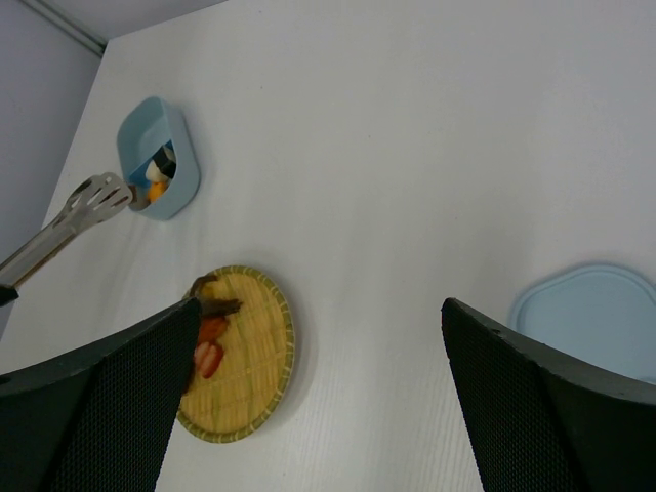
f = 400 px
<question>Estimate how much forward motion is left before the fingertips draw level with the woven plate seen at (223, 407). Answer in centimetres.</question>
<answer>5.7</answer>
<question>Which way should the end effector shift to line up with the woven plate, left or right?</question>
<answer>left</answer>
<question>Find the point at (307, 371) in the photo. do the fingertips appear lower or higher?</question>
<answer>higher</answer>
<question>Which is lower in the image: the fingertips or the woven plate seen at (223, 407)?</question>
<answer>the woven plate seen at (223, 407)</answer>
